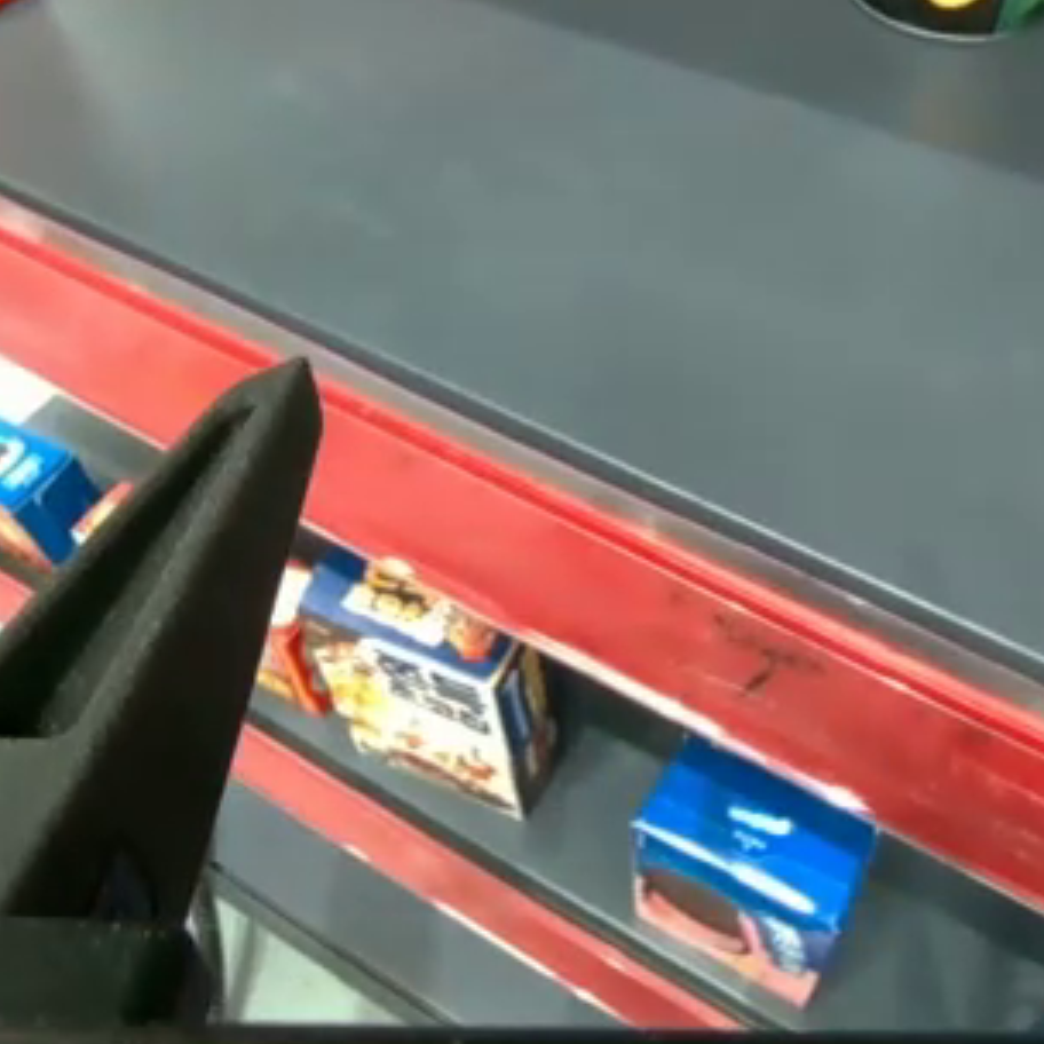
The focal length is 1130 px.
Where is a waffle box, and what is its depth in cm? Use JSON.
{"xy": [434, 681], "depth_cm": 51.0}
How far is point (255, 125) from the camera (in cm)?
32.8
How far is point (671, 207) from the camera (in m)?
0.315
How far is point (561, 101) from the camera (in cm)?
34.0
